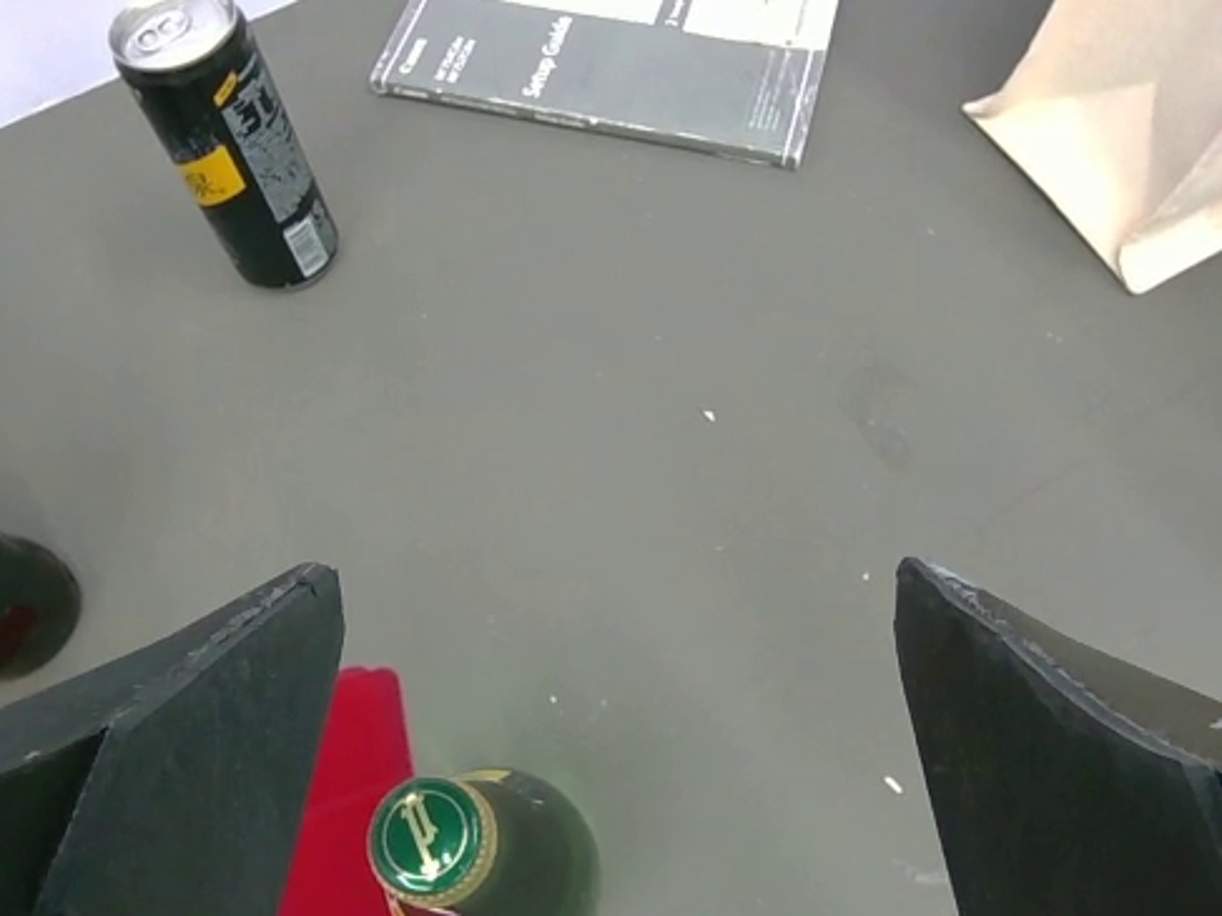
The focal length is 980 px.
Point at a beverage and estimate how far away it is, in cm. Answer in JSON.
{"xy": [485, 864], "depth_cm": 22.1}
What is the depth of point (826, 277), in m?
0.514
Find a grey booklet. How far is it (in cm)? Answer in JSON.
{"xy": [575, 6], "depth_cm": 60.2}
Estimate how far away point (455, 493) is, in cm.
46.1
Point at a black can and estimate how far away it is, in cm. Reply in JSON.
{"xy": [184, 48], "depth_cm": 39.5}
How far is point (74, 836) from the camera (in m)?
0.078
